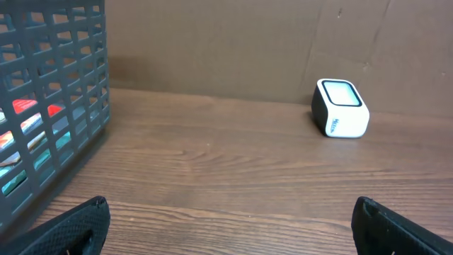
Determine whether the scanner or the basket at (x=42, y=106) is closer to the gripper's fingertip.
basket
